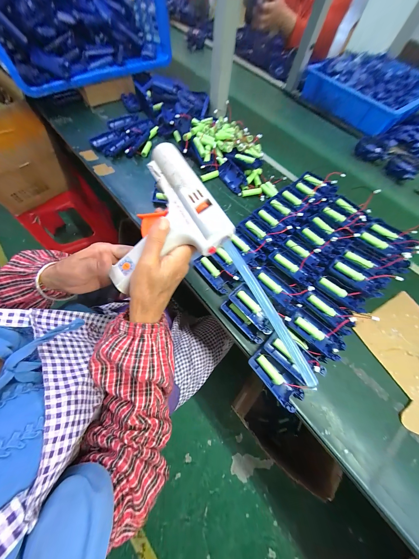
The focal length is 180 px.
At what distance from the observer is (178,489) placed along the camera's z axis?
0.769m

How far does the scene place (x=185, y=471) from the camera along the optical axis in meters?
0.793

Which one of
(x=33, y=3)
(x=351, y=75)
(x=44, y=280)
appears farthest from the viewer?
(x=351, y=75)

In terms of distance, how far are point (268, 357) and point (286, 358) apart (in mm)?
31

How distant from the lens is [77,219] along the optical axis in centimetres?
125.3

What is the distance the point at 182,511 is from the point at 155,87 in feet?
5.104

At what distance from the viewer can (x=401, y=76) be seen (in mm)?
693

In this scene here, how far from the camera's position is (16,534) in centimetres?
11.7

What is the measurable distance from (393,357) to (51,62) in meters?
1.043

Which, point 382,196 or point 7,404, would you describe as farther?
point 382,196

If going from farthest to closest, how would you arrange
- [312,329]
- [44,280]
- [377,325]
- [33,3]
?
[33,3] → [377,325] → [312,329] → [44,280]

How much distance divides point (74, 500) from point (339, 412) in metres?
0.351

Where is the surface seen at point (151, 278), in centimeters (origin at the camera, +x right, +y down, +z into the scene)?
(-6.4, -0.1, 20.3)

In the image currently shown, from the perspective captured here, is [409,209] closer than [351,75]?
Yes

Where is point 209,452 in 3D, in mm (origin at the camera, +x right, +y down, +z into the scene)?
(2, 775, 824)

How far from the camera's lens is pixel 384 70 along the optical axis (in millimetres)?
684

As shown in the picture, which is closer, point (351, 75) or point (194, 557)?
point (351, 75)

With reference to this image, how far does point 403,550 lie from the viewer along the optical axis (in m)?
0.702

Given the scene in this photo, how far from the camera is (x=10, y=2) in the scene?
421mm

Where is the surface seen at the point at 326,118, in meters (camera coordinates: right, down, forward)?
(0.392, -0.537, 0.613)

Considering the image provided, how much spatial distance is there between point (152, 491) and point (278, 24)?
1.337 metres

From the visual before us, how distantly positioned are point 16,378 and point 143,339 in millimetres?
122

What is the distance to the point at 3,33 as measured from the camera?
0.441m
